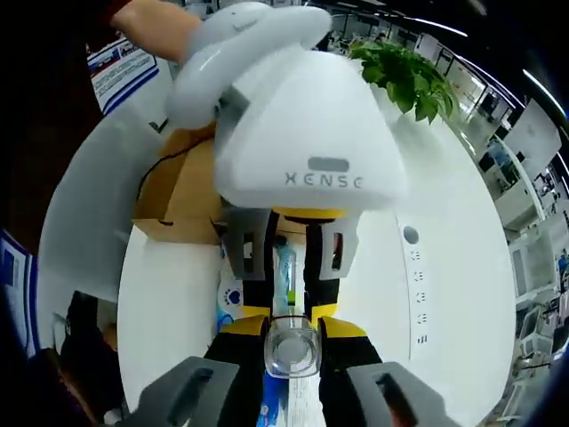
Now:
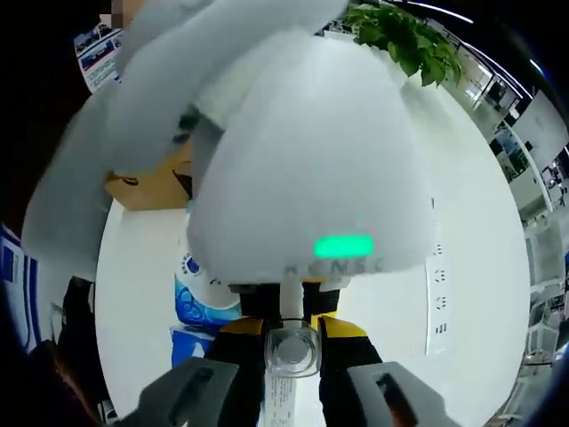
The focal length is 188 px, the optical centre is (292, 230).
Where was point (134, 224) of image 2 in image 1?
[160, 254]
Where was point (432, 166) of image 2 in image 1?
[419, 202]
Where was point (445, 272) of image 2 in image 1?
[426, 294]
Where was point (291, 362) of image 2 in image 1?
moved
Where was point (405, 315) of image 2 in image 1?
[391, 328]
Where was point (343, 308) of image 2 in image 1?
hidden
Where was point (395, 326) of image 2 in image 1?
[383, 337]
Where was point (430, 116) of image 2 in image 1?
[422, 149]
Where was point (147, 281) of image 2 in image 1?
[177, 305]
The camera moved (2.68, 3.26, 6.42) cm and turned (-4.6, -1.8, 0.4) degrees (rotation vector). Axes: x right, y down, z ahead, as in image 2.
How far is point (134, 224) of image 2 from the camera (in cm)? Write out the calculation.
Same point in image 1: (160, 254)
Lens distortion: too large to triangulate
Depth ≈ 23.1 cm
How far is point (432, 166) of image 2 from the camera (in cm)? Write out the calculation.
Same point in image 1: (419, 202)
Lens distortion: too large to triangulate
Depth ≈ 29.1 cm
